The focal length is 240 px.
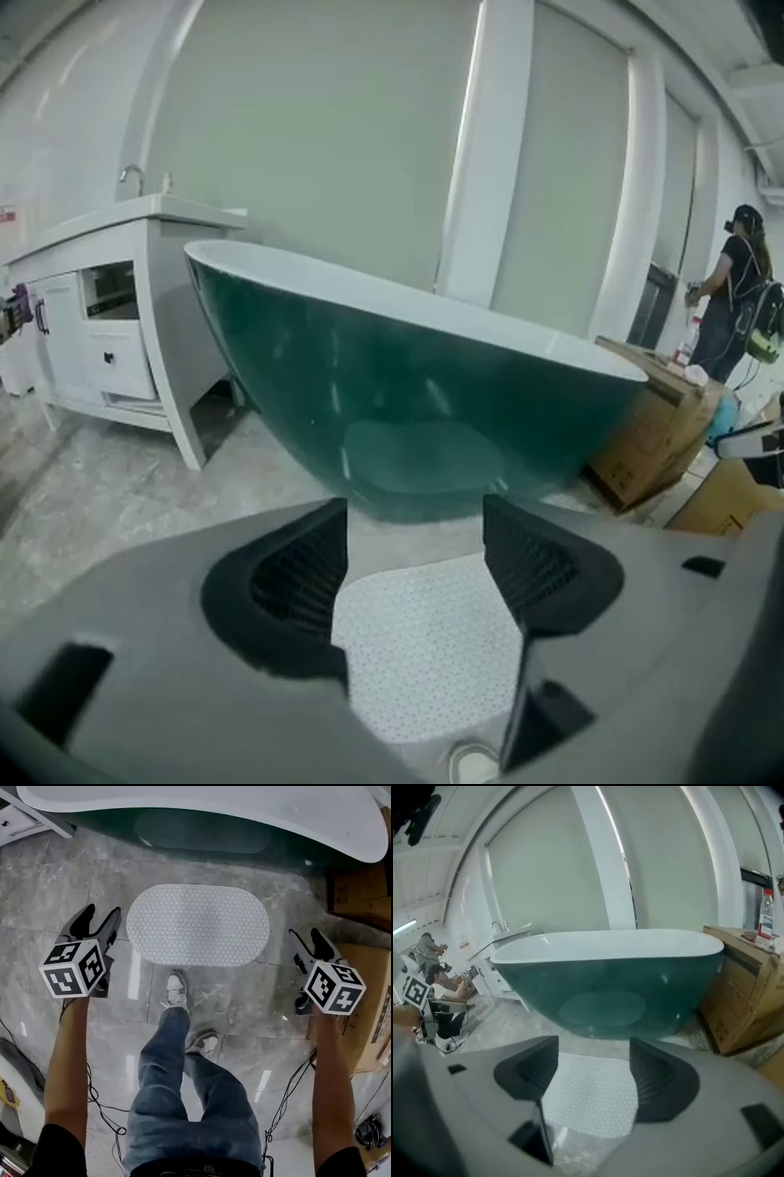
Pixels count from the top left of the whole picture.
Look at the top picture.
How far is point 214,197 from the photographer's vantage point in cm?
80.1

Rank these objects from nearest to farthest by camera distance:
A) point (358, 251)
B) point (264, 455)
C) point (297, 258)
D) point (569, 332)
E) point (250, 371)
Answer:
point (250, 371), point (297, 258), point (264, 455), point (358, 251), point (569, 332)

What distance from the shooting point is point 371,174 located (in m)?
0.82

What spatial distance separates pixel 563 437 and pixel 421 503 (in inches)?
14.64

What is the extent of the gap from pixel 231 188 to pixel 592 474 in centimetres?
196.9

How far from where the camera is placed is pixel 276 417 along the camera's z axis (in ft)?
1.32

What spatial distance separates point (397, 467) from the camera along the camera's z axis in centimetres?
45.7

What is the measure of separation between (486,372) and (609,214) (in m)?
1.55

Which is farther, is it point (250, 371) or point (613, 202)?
point (613, 202)

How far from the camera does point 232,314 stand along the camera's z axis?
11.43 inches

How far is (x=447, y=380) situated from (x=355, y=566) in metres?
0.53

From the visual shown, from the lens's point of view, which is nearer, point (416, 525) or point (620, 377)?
point (620, 377)

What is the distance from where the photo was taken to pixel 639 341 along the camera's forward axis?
4.694ft

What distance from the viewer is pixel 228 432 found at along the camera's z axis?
0.91 m

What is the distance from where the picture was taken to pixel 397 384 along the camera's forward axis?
0.34 meters

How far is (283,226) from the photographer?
0.90 metres

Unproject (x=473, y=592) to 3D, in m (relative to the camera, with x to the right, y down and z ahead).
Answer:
(0.189, 0.497, 0.491)

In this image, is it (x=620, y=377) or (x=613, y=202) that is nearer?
(x=620, y=377)

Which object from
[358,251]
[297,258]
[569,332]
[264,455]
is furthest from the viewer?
[569,332]

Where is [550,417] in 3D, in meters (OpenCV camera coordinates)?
(0.312, 0.055, 0.430)

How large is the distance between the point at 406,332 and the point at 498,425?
25.5 centimetres

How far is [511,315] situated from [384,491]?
1101mm

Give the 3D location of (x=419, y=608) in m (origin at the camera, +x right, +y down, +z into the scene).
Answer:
(0.053, 0.498, 0.459)
